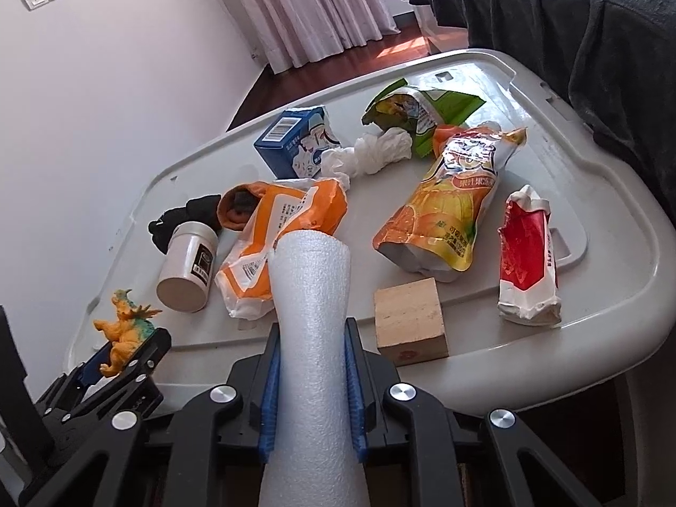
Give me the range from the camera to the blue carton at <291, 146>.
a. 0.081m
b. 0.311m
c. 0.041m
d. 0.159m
b. 0.311m

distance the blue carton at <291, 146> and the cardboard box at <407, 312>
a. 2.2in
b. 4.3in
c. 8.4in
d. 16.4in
c. 8.4in

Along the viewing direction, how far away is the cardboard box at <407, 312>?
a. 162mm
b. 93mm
a. 162mm

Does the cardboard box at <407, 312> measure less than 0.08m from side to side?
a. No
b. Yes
b. Yes

